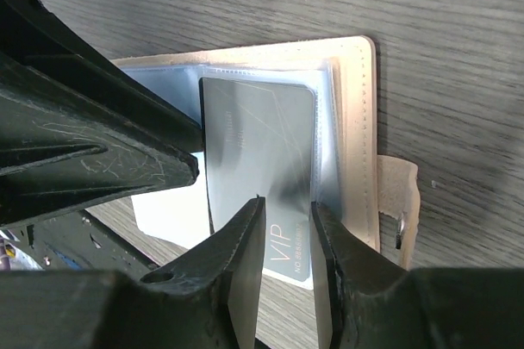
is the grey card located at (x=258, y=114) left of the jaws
yep
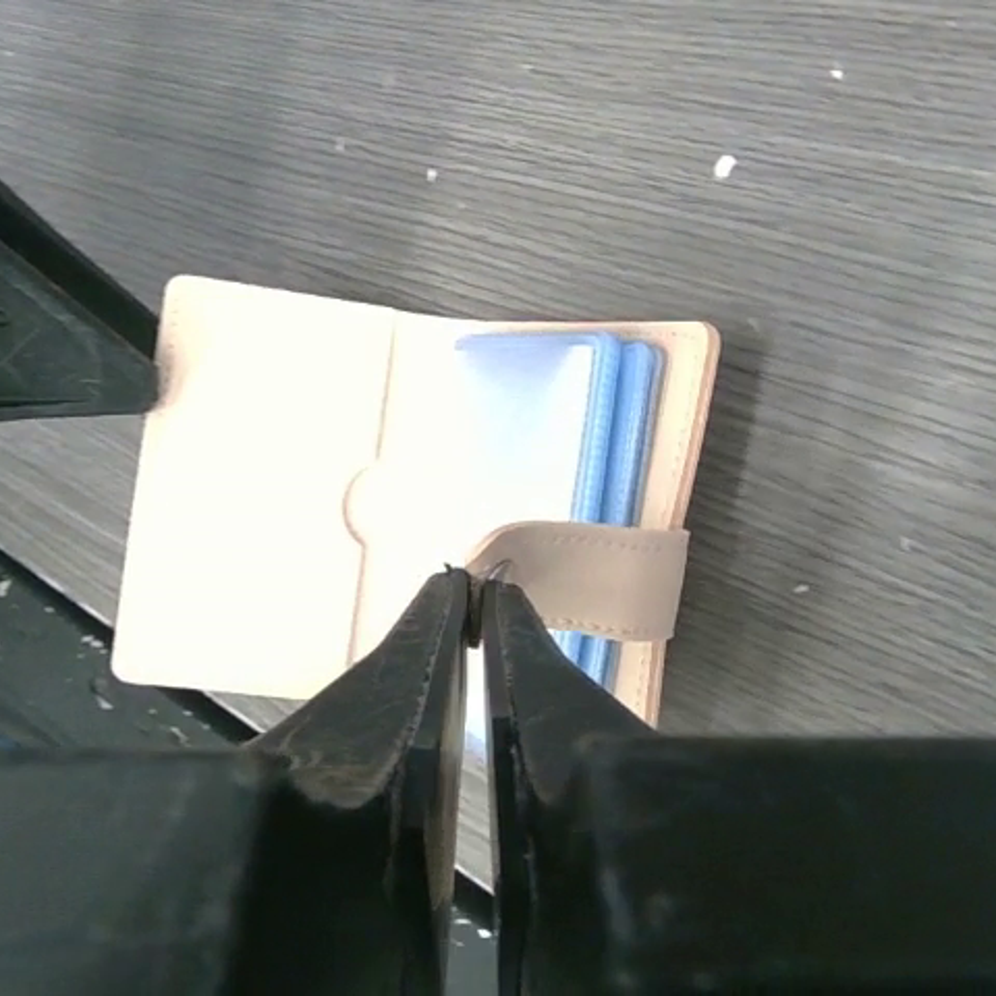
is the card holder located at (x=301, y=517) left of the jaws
yep
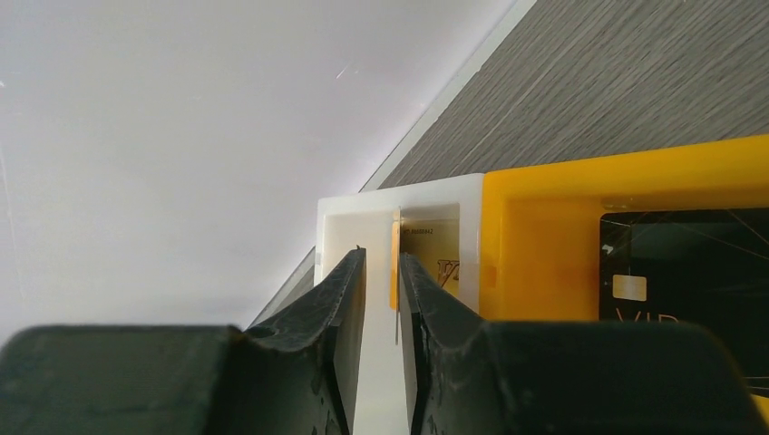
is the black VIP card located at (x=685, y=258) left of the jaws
nope
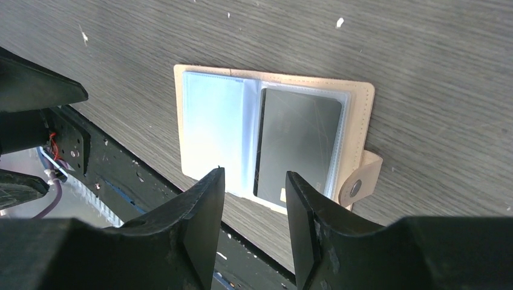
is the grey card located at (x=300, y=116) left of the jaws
nope
